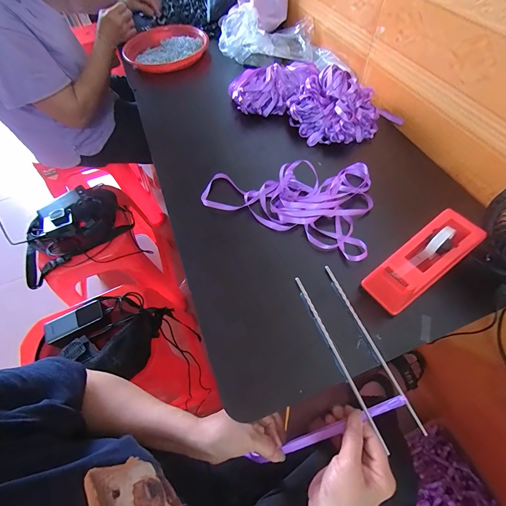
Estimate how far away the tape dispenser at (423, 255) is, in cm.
37.5
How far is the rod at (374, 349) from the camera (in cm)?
36.3
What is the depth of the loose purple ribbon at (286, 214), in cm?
48.4
